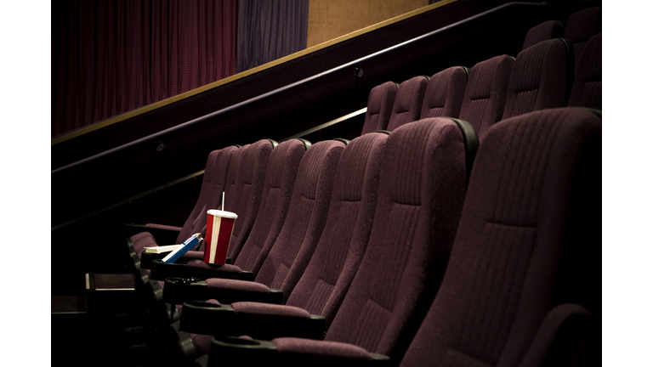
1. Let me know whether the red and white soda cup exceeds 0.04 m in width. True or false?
True
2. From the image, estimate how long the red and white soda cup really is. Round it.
About 0.2 m
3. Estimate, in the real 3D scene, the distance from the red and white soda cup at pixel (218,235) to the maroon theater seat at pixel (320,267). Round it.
About 0.5 m
